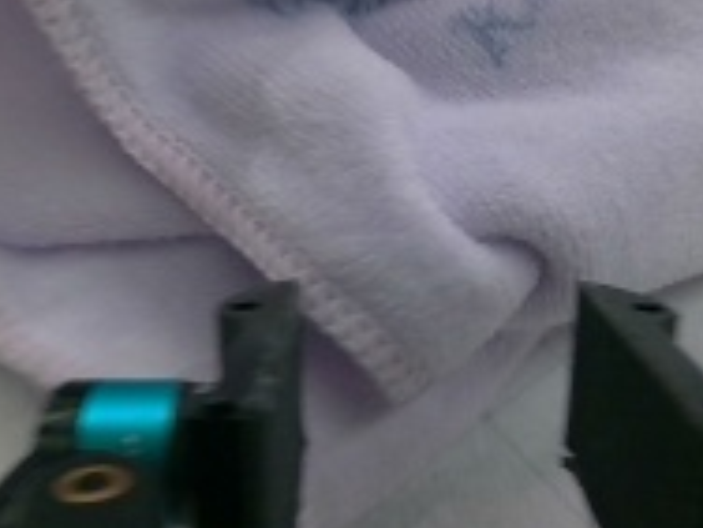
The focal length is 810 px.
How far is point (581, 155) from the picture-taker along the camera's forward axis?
0.420 feet

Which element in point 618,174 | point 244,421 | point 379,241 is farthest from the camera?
point 618,174

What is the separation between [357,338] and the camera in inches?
4.01

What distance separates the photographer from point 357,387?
0.126 m

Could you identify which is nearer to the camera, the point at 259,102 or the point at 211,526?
the point at 211,526

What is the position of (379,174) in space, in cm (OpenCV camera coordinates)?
(0.4, -1.1, 10.6)

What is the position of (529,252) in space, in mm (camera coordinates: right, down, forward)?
(27, -2, 122)

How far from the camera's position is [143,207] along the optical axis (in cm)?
12.4

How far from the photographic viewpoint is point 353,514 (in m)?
0.126

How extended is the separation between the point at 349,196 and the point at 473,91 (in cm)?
5.0

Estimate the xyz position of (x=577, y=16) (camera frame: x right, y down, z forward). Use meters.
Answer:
(0.039, -0.043, 0.143)

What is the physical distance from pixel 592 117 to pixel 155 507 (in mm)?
105

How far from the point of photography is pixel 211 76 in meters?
0.129

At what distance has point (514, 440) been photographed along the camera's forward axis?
13.7 centimetres

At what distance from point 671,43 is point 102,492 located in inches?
4.98

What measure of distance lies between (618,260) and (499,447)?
37mm

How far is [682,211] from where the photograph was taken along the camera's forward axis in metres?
0.138

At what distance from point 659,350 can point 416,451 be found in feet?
0.189

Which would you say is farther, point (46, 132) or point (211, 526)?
point (46, 132)

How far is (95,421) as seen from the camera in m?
0.077

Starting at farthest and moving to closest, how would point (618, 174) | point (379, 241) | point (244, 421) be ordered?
point (618, 174) > point (379, 241) > point (244, 421)

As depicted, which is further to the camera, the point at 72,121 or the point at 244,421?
the point at 72,121
